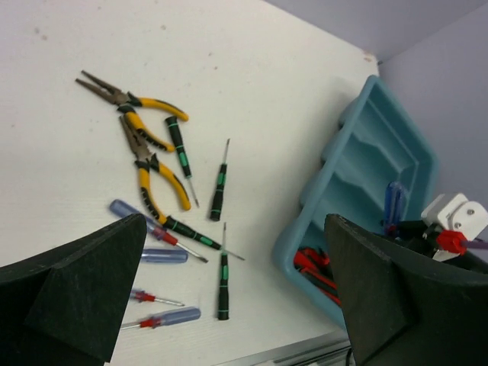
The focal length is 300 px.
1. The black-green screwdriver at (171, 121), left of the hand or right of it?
Left.
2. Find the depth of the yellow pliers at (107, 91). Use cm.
Looks like 42.3 centimeters.
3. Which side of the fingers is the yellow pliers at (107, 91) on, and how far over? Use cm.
Maybe 19.2 centimeters to the left.
